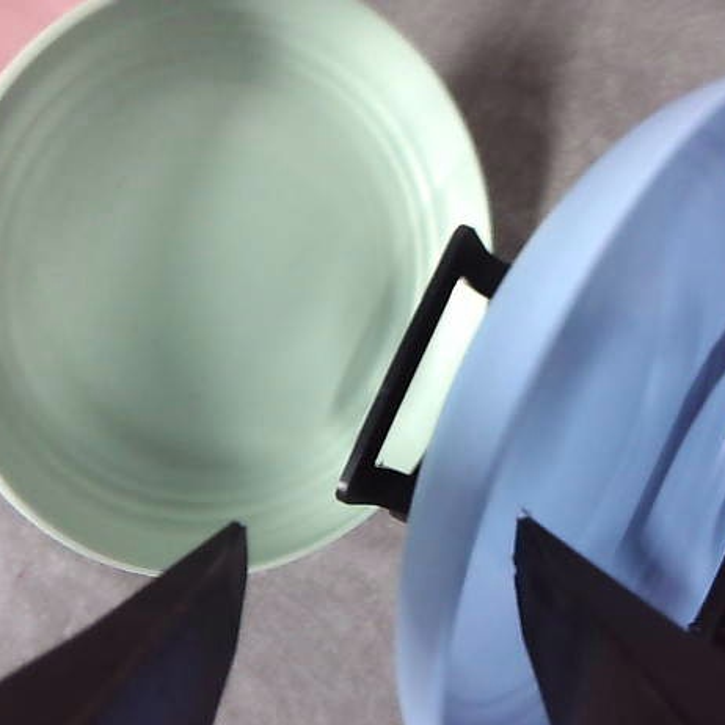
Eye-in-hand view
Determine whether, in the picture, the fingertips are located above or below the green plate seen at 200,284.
below
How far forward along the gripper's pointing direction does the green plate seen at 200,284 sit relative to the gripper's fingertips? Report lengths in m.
0.142 meters
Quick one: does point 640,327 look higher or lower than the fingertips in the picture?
higher
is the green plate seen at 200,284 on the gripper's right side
no
